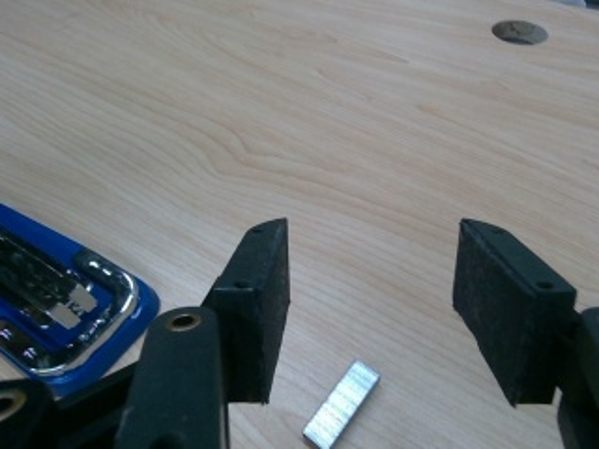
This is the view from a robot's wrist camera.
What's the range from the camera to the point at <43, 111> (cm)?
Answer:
Around 32.7 centimeters.
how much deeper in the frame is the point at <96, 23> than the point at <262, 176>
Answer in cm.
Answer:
Around 16.8 centimeters.
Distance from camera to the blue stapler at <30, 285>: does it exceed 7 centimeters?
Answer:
Yes.
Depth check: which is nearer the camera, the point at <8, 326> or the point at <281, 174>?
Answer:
The point at <8, 326>.
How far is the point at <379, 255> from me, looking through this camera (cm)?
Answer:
Around 21.0 centimeters.
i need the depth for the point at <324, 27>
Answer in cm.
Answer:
Around 38.3 centimeters.
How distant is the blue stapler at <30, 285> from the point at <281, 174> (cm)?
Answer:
Around 13.9 centimeters.
